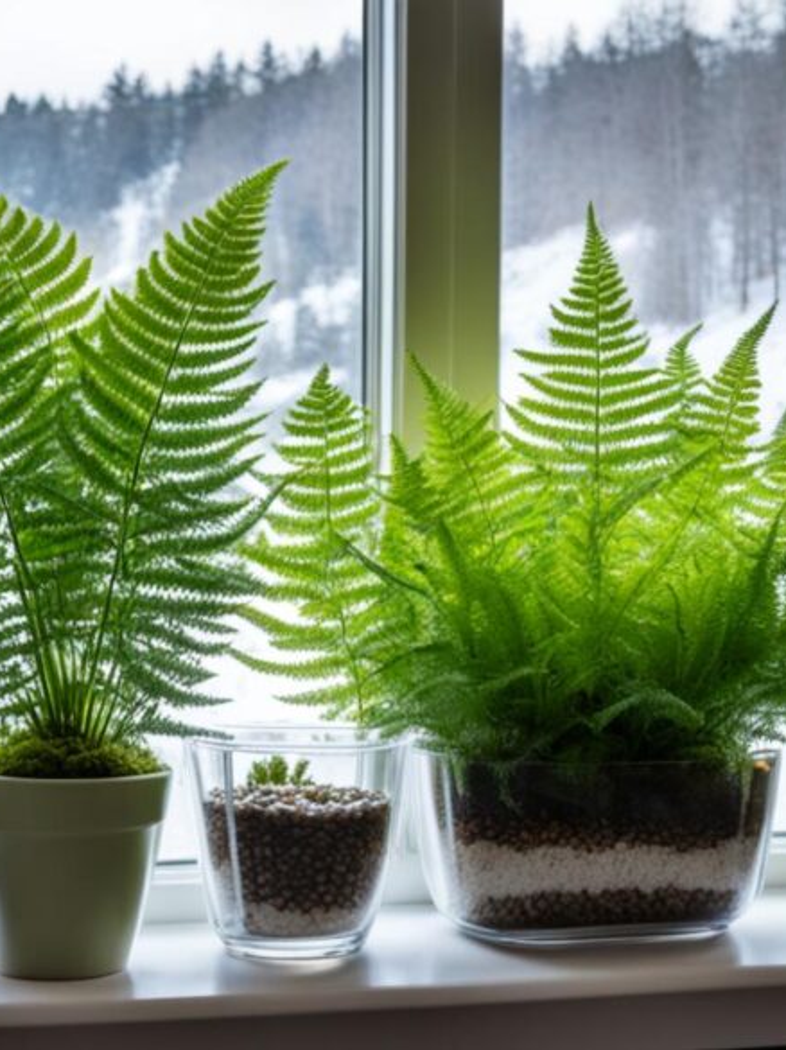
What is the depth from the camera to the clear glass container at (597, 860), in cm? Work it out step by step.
Opposite edges: (419, 846), (769, 846)
Physical size across the line of sight ≈ 28.7 cm
Size in the image = 769 − 419 = 350 px
Focal length ≈ 1720 px
Depth = focal length × physical size ÷ size in the image = 1720 × 28.7 ÷ 350 = 141.0 cm
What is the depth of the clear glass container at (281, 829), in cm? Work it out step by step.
Opposite edges: (294, 726), (294, 961)
Physical size across the line of sight ≈ 18.7 cm
Size in the image = 961 − 726 = 235 px
Depth = focal length × physical size ÷ size in the image = 1720 × 18.7 ÷ 235 = 136.9 cm
